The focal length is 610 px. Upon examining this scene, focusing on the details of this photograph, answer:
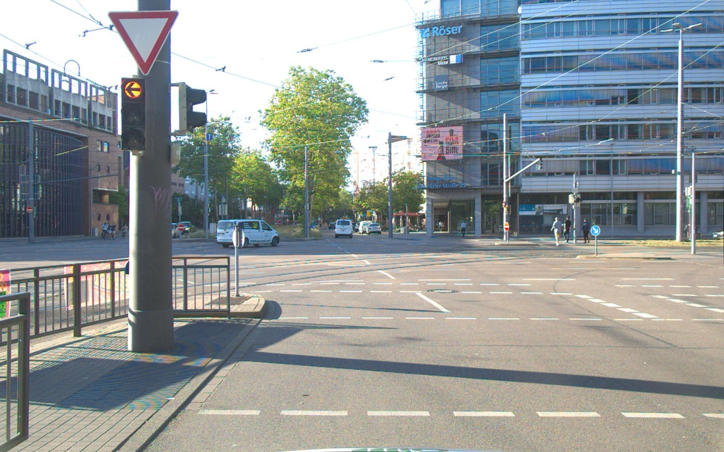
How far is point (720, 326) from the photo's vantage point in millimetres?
9548

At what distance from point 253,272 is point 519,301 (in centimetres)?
1009

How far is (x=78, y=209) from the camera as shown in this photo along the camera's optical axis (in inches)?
3026

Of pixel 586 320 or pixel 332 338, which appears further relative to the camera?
pixel 586 320

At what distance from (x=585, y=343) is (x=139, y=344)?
567 cm

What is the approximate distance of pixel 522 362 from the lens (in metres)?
7.06

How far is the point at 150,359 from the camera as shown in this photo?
695 cm

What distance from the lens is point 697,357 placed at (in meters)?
7.31

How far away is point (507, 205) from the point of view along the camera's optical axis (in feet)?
192

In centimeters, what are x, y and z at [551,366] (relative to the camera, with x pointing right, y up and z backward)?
(203, -152, -675)

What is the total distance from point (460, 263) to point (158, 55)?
18.3m

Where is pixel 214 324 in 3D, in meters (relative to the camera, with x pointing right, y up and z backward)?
(-2.34, -1.49, -9.30)

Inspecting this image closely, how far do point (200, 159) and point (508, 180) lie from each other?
35.1m

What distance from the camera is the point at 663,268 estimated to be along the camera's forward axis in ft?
67.1

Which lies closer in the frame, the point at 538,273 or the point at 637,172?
the point at 538,273

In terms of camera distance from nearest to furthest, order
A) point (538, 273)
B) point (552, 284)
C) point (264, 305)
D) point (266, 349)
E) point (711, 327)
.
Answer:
point (266, 349), point (711, 327), point (264, 305), point (552, 284), point (538, 273)

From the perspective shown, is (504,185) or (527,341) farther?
(504,185)

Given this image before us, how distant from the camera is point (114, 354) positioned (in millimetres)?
7150

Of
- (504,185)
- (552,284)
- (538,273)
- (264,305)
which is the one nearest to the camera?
(264,305)

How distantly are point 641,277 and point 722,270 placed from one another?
4447 millimetres

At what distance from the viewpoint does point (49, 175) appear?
6978cm

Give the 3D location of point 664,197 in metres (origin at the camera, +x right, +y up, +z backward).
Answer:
(29.38, 2.31, -60.25)

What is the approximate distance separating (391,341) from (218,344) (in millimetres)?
2247
